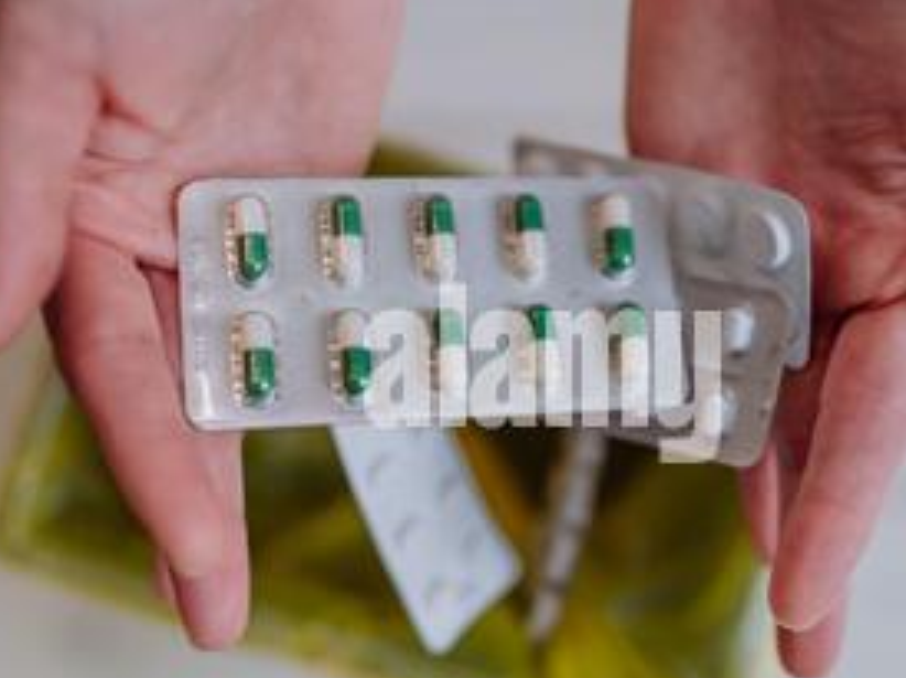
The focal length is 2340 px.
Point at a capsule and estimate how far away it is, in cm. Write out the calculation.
Location: (629, 355)
Endpoints: (629, 305), (633, 405)
Size in pixels = √((633 − 629)² + (405 − 305)²) = 100 px
Real size ≈ 1.8 cm
Distance = focal length × real size ÷ size in pixels = 2340 × 1.8 ÷ 100 = 42.1 cm
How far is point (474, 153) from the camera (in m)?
0.505
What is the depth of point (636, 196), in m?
0.433
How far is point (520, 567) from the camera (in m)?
0.510
